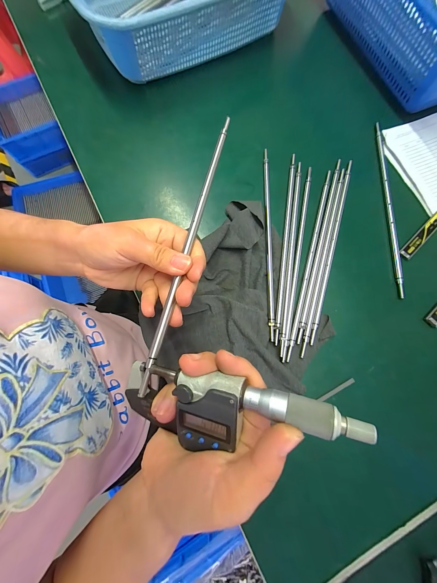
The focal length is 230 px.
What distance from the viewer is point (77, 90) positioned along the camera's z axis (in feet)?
1.19

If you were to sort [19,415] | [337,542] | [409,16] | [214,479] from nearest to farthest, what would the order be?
[214,479] < [19,415] < [337,542] < [409,16]

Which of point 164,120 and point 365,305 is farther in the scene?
point 164,120

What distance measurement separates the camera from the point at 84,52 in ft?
1.26

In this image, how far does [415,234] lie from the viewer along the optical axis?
1.038 ft

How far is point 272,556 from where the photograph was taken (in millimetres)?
239

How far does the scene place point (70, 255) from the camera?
0.663ft

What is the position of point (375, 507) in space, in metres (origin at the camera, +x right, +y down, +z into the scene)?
(0.167, 0.230, 0.244)

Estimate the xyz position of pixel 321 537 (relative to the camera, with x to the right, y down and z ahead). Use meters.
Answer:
(0.109, 0.260, 0.243)

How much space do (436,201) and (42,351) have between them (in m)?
0.51

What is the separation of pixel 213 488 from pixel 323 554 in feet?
0.75

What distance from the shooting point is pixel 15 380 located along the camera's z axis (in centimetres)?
16.4

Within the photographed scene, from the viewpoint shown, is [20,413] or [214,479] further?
[20,413]

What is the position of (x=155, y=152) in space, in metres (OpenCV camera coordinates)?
(-0.097, -0.213, 0.352)

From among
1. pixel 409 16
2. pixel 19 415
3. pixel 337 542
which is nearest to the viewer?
pixel 19 415

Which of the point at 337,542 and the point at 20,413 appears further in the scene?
the point at 337,542

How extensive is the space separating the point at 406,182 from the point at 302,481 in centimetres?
42.8

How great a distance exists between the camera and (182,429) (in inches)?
6.04

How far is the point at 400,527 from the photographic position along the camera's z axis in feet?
0.80

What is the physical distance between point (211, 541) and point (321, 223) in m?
0.83

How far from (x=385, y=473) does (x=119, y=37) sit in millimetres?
620

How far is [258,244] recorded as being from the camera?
314 mm

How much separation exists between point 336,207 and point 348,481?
0.34m
